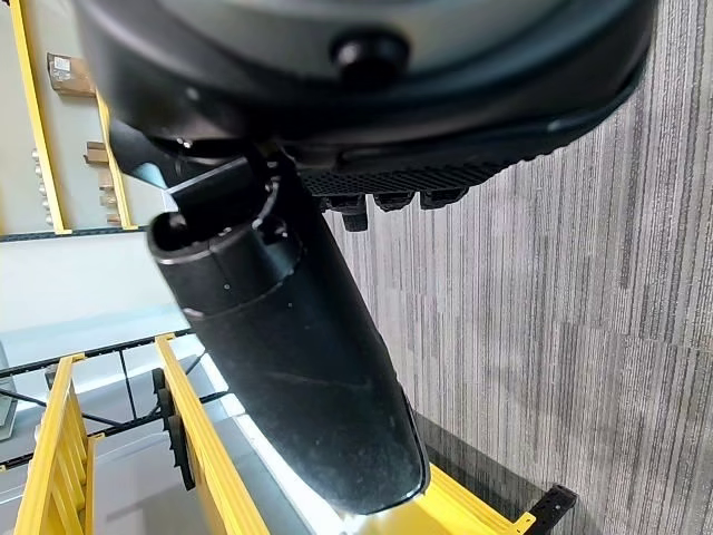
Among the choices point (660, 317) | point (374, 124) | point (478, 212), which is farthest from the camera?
point (478, 212)

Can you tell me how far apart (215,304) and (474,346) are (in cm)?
83.9

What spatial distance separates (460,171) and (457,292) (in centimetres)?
80.1

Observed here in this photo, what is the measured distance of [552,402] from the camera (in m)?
0.696

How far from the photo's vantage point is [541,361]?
2.285 feet

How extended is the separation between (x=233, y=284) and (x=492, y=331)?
2.614 ft

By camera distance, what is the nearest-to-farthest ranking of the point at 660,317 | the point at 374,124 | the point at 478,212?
the point at 374,124
the point at 660,317
the point at 478,212

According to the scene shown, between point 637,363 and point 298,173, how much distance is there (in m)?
0.717

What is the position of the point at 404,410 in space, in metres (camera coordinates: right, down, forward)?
(0.016, 0.044, 0.111)

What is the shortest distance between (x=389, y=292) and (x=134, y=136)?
1009 millimetres

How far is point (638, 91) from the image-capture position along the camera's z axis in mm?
497

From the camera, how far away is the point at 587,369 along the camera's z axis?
2.064ft

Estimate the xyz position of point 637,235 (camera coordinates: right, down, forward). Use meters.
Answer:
(0.446, -0.065, 0.528)

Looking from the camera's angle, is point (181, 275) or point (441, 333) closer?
point (181, 275)

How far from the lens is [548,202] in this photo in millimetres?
626

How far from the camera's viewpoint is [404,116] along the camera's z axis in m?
0.056

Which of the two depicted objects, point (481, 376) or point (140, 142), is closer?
point (140, 142)

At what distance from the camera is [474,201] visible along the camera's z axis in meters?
0.757

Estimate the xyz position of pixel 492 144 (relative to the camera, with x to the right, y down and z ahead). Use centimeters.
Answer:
(2.6, -2.5, 6.2)

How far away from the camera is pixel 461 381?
0.882m

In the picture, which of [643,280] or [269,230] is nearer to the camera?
[269,230]

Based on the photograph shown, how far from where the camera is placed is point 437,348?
93.2 centimetres

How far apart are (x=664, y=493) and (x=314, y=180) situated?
2.696 ft
